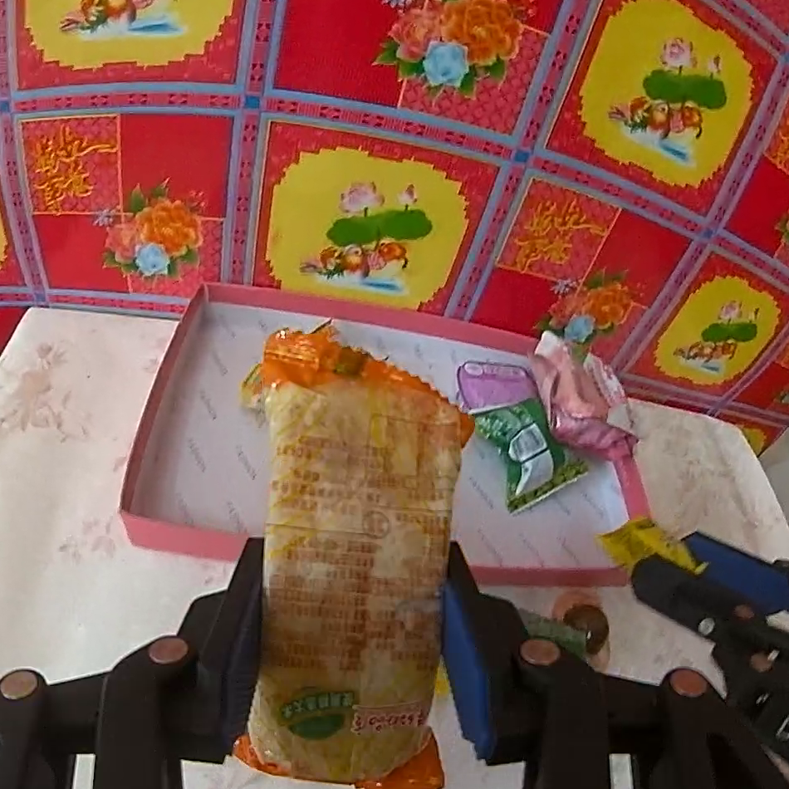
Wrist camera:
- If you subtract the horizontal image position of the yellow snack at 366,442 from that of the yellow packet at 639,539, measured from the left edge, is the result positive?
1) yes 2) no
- 1
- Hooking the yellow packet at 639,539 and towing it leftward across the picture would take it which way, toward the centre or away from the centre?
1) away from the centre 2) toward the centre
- 2
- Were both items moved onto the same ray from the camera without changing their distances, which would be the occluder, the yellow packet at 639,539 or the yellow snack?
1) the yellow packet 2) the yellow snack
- 2
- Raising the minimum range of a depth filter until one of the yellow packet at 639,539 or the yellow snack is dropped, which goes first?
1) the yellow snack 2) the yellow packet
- 1
